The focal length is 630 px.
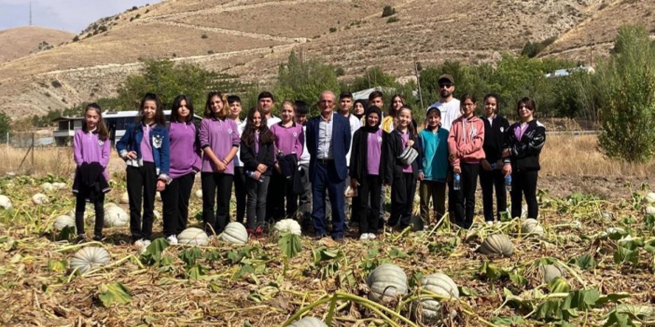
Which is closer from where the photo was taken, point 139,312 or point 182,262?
point 139,312

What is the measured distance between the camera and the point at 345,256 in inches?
217

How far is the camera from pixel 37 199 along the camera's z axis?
10.0m

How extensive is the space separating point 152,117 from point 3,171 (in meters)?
11.2

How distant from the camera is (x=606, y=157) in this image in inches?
567

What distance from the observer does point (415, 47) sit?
206ft

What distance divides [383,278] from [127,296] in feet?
6.07

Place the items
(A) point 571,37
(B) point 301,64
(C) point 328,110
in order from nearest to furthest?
(C) point 328,110
(B) point 301,64
(A) point 571,37

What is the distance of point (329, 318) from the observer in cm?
378

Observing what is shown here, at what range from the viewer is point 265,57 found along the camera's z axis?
2901 inches

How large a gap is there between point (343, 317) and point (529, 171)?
4.29m

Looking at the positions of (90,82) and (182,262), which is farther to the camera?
(90,82)

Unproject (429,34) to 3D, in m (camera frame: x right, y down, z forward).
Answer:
(10.82, -13.69, 66.25)

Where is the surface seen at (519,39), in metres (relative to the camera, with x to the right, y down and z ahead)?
(19.22, -12.45, 62.72)

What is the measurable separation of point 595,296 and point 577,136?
52.8ft

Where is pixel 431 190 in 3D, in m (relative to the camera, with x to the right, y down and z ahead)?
(1.35, 0.36, 8.12)

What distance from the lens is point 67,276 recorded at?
525cm

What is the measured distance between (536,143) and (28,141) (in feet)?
83.3

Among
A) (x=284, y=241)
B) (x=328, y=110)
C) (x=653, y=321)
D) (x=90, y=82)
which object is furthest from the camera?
(x=90, y=82)

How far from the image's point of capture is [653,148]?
1394 centimetres

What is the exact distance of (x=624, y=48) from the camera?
2731 cm

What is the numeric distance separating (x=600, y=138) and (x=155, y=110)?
36.6 ft

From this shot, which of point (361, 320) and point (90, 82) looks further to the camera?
point (90, 82)
